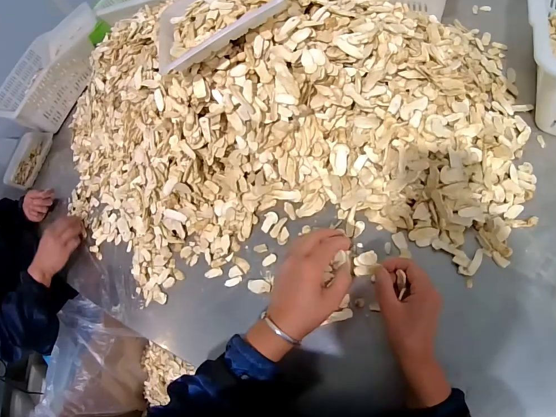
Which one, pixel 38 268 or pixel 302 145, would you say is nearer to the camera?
pixel 302 145

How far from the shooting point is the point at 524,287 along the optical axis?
0.384 metres

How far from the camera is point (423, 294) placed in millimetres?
360

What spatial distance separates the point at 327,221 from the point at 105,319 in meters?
0.627

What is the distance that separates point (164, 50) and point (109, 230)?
16.30 inches

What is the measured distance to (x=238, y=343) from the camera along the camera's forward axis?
0.379 m

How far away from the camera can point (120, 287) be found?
61.9cm

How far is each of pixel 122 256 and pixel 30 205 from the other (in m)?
0.407

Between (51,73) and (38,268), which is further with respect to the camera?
(51,73)

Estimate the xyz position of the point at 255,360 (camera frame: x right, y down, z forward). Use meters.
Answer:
(-0.027, 0.170, 0.358)

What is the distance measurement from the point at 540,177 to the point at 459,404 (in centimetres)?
36.8

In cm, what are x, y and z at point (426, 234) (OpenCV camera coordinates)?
(21.4, 3.9, 46.4)

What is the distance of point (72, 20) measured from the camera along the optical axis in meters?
0.909

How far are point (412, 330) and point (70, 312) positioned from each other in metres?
0.821

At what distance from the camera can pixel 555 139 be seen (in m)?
0.441

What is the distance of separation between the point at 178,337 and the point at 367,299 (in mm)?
322

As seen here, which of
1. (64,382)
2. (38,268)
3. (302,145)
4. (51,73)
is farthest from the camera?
(51,73)

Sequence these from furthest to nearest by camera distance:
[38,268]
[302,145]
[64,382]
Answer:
[64,382]
[38,268]
[302,145]

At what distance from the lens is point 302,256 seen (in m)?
0.385

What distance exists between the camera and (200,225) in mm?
595

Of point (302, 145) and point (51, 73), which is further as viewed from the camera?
point (51, 73)

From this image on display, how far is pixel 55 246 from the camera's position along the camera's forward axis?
64.0 cm

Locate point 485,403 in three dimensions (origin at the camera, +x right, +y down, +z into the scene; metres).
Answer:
(0.273, 0.265, 0.342)
